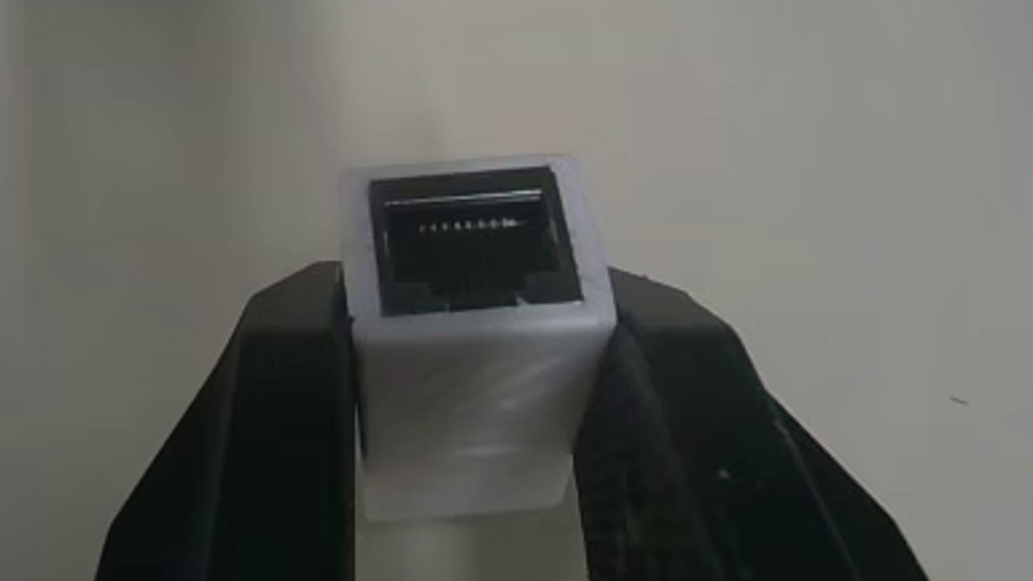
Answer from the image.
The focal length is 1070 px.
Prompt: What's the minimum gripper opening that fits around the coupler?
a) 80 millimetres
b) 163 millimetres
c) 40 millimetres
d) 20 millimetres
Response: d

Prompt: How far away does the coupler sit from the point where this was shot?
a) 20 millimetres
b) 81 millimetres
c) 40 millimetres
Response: b

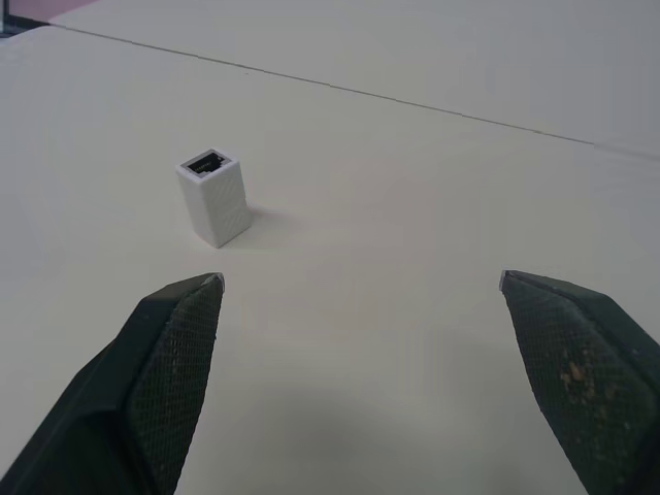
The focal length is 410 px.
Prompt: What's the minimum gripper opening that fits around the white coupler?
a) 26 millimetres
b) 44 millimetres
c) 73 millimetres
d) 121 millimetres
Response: a

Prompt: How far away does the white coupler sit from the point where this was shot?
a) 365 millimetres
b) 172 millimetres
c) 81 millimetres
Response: b

